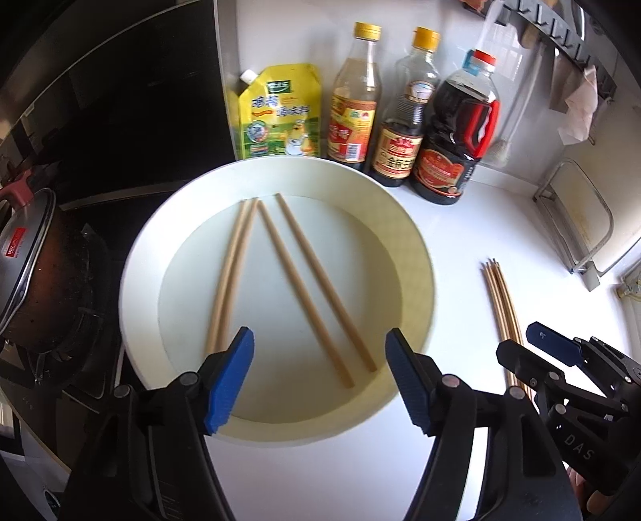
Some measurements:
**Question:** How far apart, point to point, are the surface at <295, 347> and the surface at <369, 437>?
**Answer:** roughly 4.5 in

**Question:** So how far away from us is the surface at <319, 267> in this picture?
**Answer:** roughly 9.9 in

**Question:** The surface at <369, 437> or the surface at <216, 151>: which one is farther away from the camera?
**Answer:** the surface at <216, 151>

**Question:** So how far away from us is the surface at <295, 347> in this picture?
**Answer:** roughly 8.3 in

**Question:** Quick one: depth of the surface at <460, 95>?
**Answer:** roughly 8.5 in

